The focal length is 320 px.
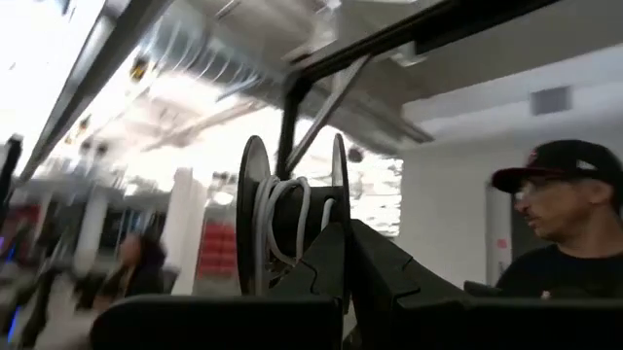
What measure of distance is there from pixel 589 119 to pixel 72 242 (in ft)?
20.94

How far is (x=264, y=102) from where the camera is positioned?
3.18 meters

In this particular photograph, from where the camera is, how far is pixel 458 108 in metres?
3.55

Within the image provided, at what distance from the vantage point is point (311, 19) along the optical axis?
2.42 meters

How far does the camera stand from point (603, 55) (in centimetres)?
271.3

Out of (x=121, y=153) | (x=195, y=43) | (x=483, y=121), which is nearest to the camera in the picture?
(x=195, y=43)

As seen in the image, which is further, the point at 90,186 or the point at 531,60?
the point at 90,186

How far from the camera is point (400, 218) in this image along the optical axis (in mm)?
3877

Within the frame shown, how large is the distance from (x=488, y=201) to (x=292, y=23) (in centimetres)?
255.4

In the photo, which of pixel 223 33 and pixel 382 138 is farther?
pixel 382 138

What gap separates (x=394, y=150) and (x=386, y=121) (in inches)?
32.91

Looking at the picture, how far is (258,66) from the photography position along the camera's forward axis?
9.271 feet

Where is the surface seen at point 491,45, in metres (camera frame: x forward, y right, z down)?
(2.839, 1.614, -1.205)

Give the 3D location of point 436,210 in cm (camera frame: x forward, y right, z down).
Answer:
(358.5, 140.2, 37.4)

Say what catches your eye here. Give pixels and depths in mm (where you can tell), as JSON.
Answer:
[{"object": "white cord", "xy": [282, 210]}, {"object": "person", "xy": [560, 224], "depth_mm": 664}]

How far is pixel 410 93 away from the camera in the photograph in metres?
3.78

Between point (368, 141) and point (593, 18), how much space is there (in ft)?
7.65

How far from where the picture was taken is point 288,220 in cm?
12.0
